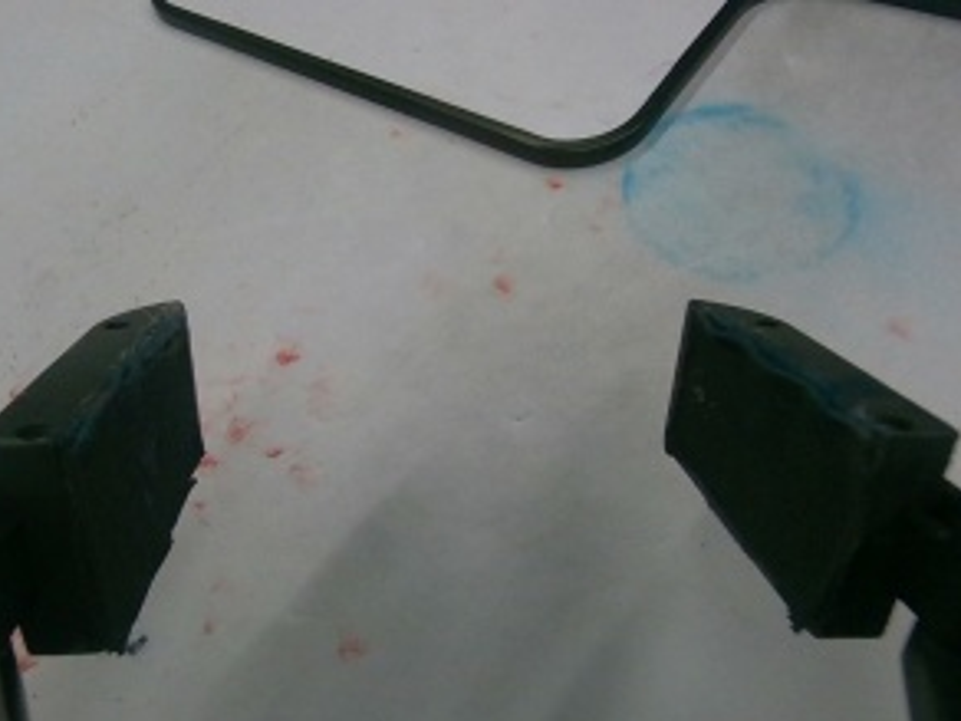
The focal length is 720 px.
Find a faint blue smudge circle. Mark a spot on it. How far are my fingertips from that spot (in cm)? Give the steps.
Where the fingertips would meet: at (430, 364), depth ~ 10.8 cm
Faint blue smudge circle: at (735, 186), depth ~ 14.8 cm
Ahead = object depth - fingertip depth = 14.8 - 10.8 = 4.0 cm
Right of the fingertips ~ 6.5 cm
Down from the fingertips ~ -3.9 cm
Straight-line distance = sqrt(ahead**2 + right**2 + down**2) = sqrt(4.0**2 + 6.5**2 + (-3.9)**2) = 8.6 cm
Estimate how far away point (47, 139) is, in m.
0.193
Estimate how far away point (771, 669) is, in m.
0.104
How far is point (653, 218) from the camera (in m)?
0.147
